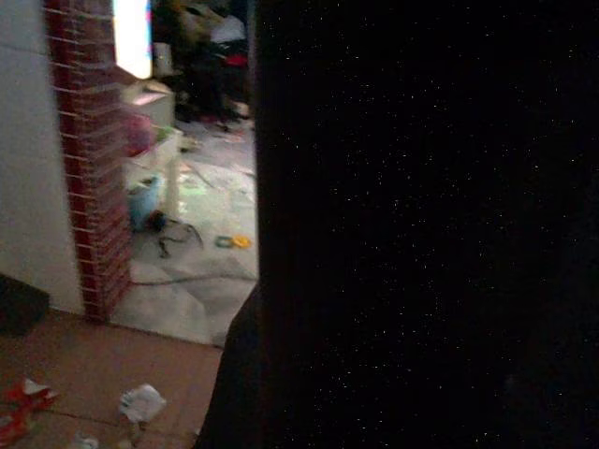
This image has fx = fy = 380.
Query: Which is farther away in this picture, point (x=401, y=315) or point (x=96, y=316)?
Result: Point (x=96, y=316)
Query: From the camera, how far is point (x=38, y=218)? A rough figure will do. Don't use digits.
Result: Ninety-one centimetres
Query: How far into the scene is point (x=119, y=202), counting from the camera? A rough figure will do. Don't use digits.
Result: One hundred centimetres
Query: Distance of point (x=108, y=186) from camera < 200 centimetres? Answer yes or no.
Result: Yes
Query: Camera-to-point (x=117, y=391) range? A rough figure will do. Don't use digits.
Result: Eighty-nine centimetres
